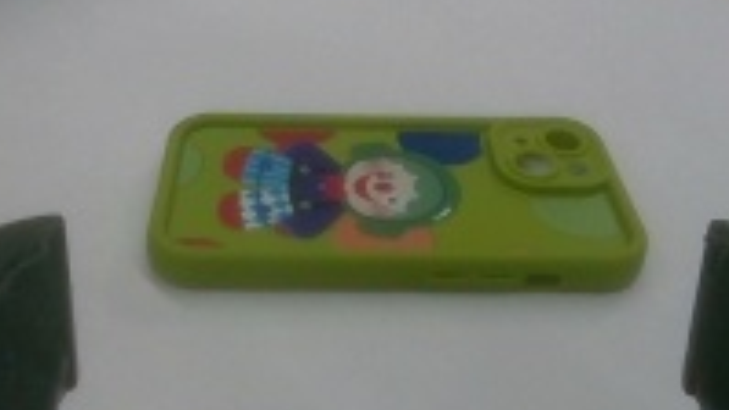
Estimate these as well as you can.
- I'm trying to figure out if the surface at <668, 400> or the surface at <188, 184> is closer to the camera. Which? Answer in a sentence.
- The closer one is the surface at <668, 400>.
- Find the depth of the surface at <327, 345>. Tell me briefly.
- Roughly 22.2 centimetres.
- Could you estimate how far the surface at <111, 287> is from the camera? Tell me briefly.
- 23.3 centimetres.
- Is the separation between the surface at <174, 331> and the camera under 40 centimetres?
- yes
- the depth at the surface at <148, 228>? Tell me briefly.
- 23.6 centimetres, roughly.
- What distance separates the surface at <155, 309> from the camera? Tell me briefly.
- Roughly 22.8 centimetres.
